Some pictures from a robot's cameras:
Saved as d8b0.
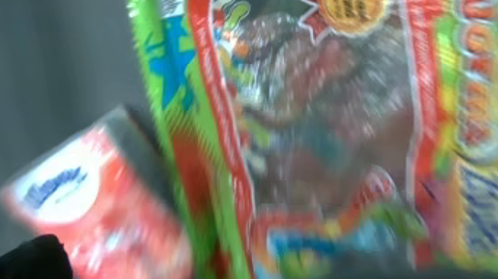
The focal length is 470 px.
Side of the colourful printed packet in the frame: right.
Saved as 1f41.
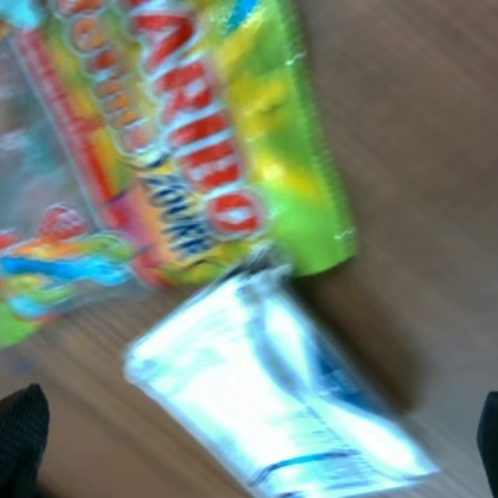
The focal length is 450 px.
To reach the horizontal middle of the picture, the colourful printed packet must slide right.
